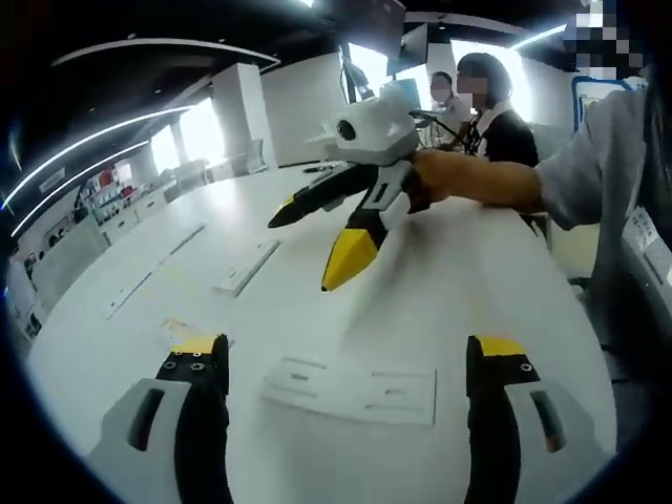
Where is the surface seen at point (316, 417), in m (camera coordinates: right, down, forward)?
(-0.017, 0.103, 0.103)

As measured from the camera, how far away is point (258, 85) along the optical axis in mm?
3167

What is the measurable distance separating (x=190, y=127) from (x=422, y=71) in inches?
192.75

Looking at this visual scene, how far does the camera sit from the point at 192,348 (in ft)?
0.262

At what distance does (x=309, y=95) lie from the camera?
3.553 metres

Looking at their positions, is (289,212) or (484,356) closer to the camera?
(484,356)

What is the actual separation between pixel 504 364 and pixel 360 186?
9.31 inches

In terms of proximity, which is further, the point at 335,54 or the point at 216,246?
the point at 335,54

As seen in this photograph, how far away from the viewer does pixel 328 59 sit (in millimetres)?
3131

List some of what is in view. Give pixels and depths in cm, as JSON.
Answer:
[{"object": "white table", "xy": [441, 305], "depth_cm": 16.4}]

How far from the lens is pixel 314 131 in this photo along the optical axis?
12.817 feet

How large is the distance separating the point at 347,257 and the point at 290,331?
75 millimetres

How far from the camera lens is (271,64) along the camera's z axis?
322.4 centimetres

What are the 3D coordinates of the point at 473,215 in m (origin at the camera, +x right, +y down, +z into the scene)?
(0.184, -0.042, 0.280)

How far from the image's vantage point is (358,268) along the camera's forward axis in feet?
0.542

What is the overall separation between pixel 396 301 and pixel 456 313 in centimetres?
5.1

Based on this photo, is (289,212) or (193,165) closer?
(289,212)

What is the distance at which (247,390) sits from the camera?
119 millimetres
